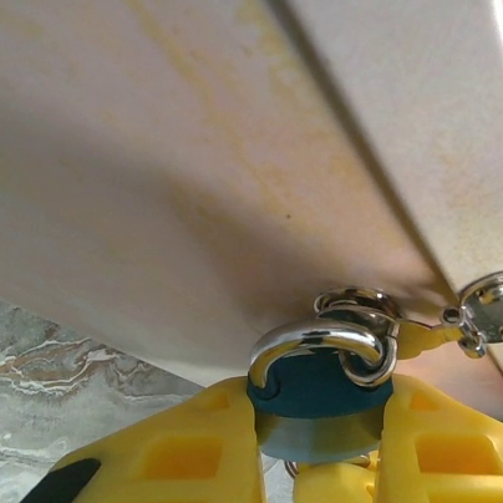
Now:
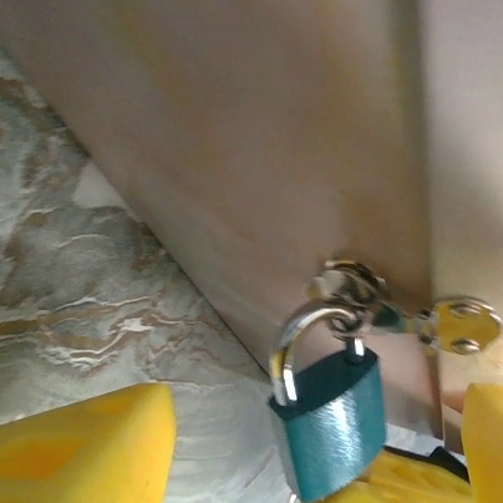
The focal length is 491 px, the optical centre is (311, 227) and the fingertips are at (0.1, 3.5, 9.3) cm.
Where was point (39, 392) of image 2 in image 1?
[20, 416]
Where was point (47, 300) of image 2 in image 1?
[12, 348]
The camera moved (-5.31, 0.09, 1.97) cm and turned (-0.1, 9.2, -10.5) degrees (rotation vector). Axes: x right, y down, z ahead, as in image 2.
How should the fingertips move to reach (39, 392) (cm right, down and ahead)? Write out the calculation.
Match in image 1: (20, 416)
Lens distortion: small
Without the rotation = (20, 416) rotated by (0.1, -9.2, 10.5) degrees = (-134, 368)
Parallax in x = -134 - 39 = -173 px
Pixels from centre = -134 - 311 = -445 px
Depth = (focal length * move right - pixels from centre * move ahead) / parallax = (491 * (-5.31) - (-445) * 1.97) / (-173) = (-2607.21 - (-876.65)) / (-173) = -1730.56 / (-173) = 10.0 cm
Right of the camera = (x - centre x) * depth / focal length = (39 - 311) * 10.0 / 491 = -5.5 cm
Down from the camera = (y - centre y) * depth / focal length = (392 - 227) * 10.0 / 491 = 3.4 cm
From the fingertips = (right, down, depth) - fingertips = (-5.5, 3.4, 10.0) - (0.1, 3.5, 9.3) = (-5.6, -0.1, 0.7) cm
If I closed now, would that point be between the fingertips? no
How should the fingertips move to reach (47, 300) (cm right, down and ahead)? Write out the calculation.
Match in image 1: (12, 348)
Lens distortion: small
Without the rotation = (12, 348) rotated by (0.1, -9.2, 10.5) degrees = (-129, 291)
Parallax in x = -129 - 47 = -176 px
Pixels from centre = -129 - 311 = -440 px
Depth = (focal length * move right - pixels from centre * move ahead) / parallax = (491 * (-5.31) - (-440) * 1.97) / (-176) = (-2607.21 - (-866.8)) / (-176) = -1740.41 / (-176) = 9.9 cm
Right of the camera = (x - centre x) * depth / focal length = (47 - 311) * 9.9 / 491 = -5.3 cm
Down from the camera = (y - centre y) * depth / focal length = (300 - 227) * 9.9 / 491 = 1.5 cm
From the fingertips = (right, down, depth) - fingertips = (-5.3, 1.5, 9.9) - (0.1, 3.5, 9.3) = (-5.4, -2.0, 0.6) cm
If I closed now, would that point be between the fingertips? no
